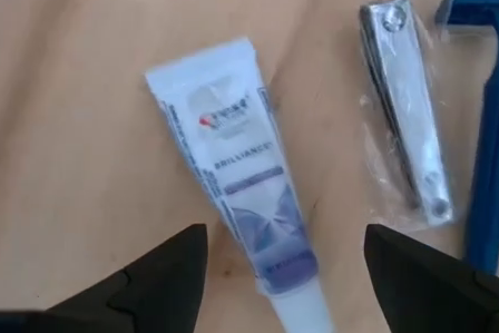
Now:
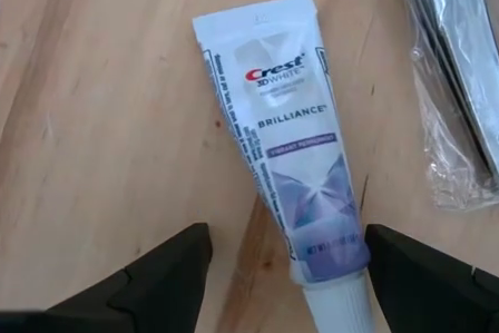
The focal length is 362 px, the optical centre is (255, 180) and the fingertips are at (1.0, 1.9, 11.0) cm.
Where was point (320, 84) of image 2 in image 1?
[264, 123]
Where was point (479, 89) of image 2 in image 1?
[412, 135]
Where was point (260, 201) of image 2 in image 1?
[222, 227]
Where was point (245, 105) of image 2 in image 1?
[201, 148]
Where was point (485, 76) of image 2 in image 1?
[418, 124]
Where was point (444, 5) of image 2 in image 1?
[388, 62]
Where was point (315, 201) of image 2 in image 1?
[270, 228]
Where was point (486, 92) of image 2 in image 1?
[418, 138]
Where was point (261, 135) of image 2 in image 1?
[218, 175]
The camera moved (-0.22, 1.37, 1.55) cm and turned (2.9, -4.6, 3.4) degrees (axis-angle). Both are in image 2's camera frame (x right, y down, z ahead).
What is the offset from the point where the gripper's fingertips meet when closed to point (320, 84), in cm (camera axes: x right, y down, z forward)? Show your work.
Same point in image 1: (264, 123)
Lens distortion: small
Without the rotation = (264, 123) rotated by (-2.9, 4.6, -3.4) degrees = (290, 140)
Parallax in y = 140 - 84 = 56 px
Pixels from centre = 140 - 180 = -40 px
Depth = (focal length * move down - pixels from centre * move ahead) / parallax = (362 * 1.37 - (-40) * 1.55) / 56 = (495.94 - (-62)) / 56 = 557.94 / 56 = 10.0 cm
Right of the camera = (x - centre x) * depth / focal length = (320 - 255) * 10.0 / 362 = 1.8 cm
Down from the camera = (y - centre y) * depth / focal length = (84 - 180) * 10.0 / 362 = -2.7 cm
Offset = (right, down, depth) - fingertips = (1.8, -2.7, 10.0) - (1.0, 1.9, 11.0) = (0.8, -4.6, -1.0) cm
Between the fingers? no
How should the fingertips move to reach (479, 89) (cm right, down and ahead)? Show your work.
Same point in image 1: (412, 135)
Lens distortion: small
Without the rotation = (412, 135) rotated by (-2.9, 4.6, -3.4) degrees = (444, 142)
Parallax in y = 142 - 89 = 53 px
Pixels from centre = 142 - 180 = -38 px
Depth = (focal length * move down - pixels from centre * move ahead) / parallax = (362 * 1.37 - (-38) * 1.55) / 53 = (495.94 - (-58.9)) / 53 = 554.84 / 53 = 10.5 cm
Right of the camera = (x - centre x) * depth / focal length = (479 - 255) * 10.5 / 362 = 6.5 cm
Down from the camera = (y - centre y) * depth / focal length = (89 - 180) * 10.5 / 362 = -2.6 cm
Offset = (right, down, depth) - fingertips = (6.5, -2.6, 10.5) - (1.0, 1.9, 11.0) = (5.5, -4.5, -0.5) cm
Between the fingers? no
